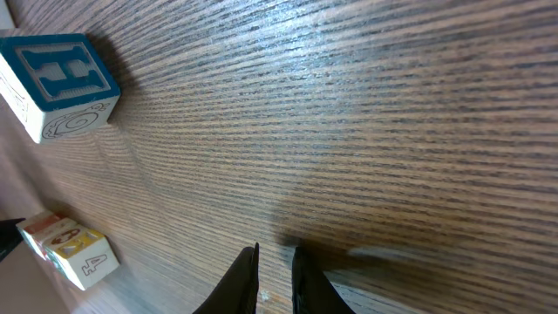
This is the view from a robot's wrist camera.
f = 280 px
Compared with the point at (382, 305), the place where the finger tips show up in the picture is higher.
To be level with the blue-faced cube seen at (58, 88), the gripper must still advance 3.2 centimetres.
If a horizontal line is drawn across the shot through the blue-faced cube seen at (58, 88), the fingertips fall below it.
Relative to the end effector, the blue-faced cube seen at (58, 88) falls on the left.
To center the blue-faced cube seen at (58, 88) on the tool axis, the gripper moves 8.0 centimetres to the left and 5.1 centimetres up.
